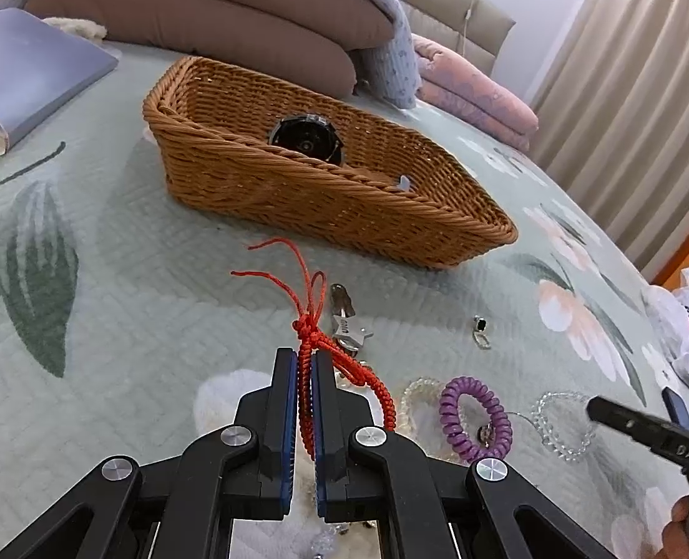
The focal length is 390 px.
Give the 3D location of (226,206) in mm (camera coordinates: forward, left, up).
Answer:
(230, 73, 45)

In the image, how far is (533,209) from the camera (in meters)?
0.731

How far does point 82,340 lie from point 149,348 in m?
0.031

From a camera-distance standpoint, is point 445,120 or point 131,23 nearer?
point 131,23

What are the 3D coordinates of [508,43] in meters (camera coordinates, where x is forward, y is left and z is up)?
(1.839, -1.020, 1.382)

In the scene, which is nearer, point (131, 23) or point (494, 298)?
point (494, 298)

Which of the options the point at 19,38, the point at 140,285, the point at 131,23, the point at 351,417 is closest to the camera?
the point at 351,417

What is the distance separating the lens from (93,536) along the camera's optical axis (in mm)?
44

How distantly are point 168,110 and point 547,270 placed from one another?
47.9 centimetres

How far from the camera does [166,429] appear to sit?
13.0 cm

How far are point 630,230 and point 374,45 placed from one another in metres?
1.587

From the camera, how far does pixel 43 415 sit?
0.105 meters

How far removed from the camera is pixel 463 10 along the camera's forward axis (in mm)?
1537

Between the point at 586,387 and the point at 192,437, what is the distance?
1.107 ft

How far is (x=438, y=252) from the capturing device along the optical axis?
292 millimetres

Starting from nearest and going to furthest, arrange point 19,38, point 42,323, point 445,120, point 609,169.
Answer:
point 42,323, point 19,38, point 445,120, point 609,169

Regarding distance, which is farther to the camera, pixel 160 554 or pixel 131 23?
pixel 131 23

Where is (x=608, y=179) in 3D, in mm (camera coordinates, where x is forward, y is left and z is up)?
(1589, -1370, 481)

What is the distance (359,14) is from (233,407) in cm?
68.4

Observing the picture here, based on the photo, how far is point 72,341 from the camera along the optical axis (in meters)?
0.133

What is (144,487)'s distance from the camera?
6.4 cm

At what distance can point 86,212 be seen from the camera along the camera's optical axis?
18.6 cm

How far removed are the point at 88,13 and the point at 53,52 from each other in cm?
23.3
